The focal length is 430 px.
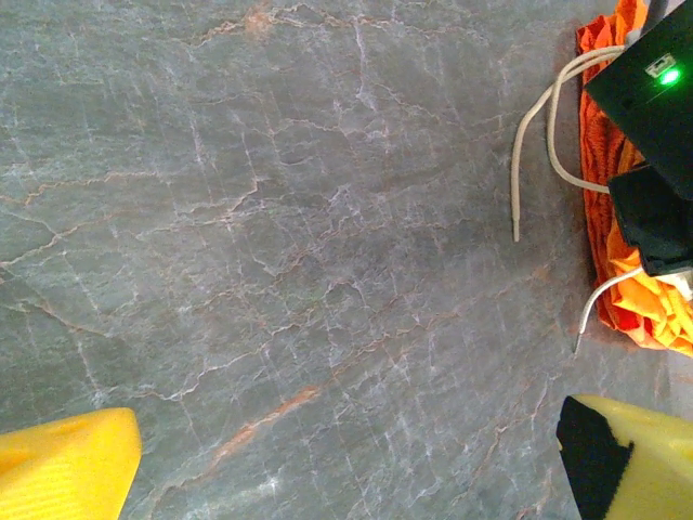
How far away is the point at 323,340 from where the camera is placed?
198 millimetres

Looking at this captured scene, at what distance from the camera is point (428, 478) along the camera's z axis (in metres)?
0.24

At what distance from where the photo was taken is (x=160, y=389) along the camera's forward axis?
0.500ft

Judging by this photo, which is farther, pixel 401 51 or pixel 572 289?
pixel 572 289

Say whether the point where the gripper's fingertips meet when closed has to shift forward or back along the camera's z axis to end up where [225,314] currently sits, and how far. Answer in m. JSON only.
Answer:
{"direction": "forward", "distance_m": 0.076}

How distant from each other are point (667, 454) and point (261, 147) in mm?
167

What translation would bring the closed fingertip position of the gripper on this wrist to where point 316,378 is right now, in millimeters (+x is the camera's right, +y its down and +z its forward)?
(-12, 19, 101)

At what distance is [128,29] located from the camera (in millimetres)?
154

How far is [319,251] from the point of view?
201 mm

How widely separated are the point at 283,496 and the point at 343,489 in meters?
0.03

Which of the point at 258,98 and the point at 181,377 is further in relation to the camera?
the point at 258,98

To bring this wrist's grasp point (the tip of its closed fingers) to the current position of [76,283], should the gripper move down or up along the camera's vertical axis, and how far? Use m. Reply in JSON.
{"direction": "up", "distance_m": 0.027}

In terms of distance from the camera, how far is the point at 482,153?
293 mm

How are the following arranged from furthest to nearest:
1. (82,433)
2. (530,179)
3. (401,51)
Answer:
(530,179)
(401,51)
(82,433)

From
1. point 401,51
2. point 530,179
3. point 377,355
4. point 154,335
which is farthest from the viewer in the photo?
point 530,179

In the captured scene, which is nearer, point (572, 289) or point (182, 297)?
point (182, 297)

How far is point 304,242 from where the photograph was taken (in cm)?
19.6

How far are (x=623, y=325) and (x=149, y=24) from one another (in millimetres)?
404

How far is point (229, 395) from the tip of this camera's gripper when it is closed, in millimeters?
90

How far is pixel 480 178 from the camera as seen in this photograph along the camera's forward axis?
0.29m

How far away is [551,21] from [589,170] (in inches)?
5.46

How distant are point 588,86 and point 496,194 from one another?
0.479 feet

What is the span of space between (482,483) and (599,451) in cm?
21.8

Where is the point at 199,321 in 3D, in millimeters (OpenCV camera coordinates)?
(-54, 23, 163)

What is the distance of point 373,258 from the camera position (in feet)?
0.73

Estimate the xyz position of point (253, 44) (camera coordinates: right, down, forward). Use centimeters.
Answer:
(-3.8, -9.5, 18.6)

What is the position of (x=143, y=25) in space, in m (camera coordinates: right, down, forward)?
(-0.074, -0.088, 0.157)
